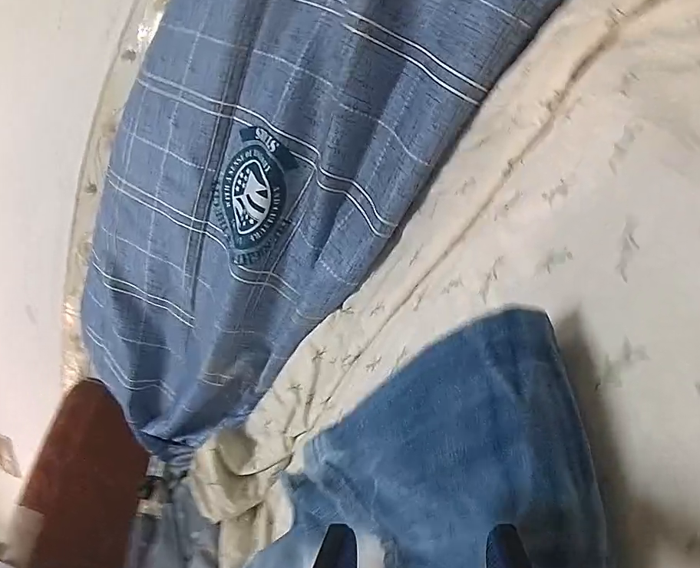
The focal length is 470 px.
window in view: 0.
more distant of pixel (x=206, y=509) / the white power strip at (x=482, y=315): No white power strip in this image.
jeans pixel: (x=468, y=422)
dist pixel (x=180, y=327) to pixel (x=660, y=153) (inches): 26.3
